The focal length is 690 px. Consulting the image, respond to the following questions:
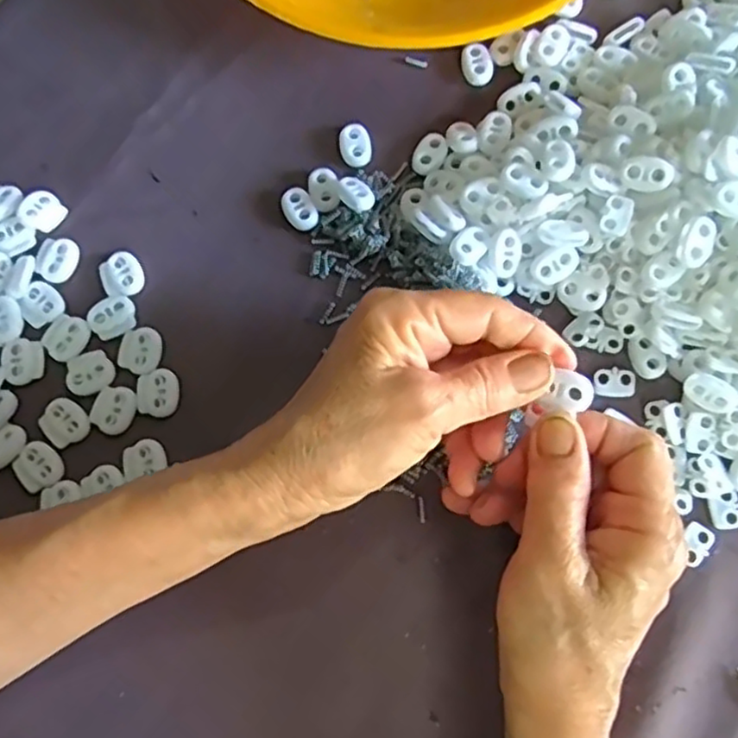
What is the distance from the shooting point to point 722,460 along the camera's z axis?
300 mm

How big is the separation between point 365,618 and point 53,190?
0.843 ft

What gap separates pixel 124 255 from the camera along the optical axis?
333 millimetres

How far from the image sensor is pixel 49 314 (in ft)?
1.073

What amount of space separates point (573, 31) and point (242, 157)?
181 mm

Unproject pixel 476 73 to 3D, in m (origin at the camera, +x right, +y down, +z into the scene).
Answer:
(0.056, -0.152, 0.355)

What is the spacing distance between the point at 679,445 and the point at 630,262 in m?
0.085

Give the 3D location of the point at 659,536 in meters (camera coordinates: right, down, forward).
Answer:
(0.098, 0.057, 0.230)

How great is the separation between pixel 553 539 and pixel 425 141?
207mm

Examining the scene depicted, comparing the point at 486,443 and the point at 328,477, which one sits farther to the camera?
the point at 486,443

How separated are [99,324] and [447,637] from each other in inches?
8.38

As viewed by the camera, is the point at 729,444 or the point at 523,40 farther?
the point at 523,40

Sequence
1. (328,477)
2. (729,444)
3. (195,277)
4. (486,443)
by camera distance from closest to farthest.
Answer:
1. (328,477)
2. (486,443)
3. (729,444)
4. (195,277)

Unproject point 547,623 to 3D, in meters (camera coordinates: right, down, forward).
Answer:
(0.060, 0.086, 0.229)

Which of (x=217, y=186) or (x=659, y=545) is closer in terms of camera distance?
(x=659, y=545)

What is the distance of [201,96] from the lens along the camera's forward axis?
36.2 cm

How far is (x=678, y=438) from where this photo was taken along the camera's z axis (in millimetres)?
304

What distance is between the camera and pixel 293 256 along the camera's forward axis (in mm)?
335

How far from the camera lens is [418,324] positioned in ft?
0.791

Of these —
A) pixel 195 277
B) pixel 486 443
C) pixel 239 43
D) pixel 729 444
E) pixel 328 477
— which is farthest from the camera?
pixel 239 43

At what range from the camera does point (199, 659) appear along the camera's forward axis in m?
0.285

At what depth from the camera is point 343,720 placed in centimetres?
28.0

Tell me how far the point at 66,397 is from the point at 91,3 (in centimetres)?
21.6
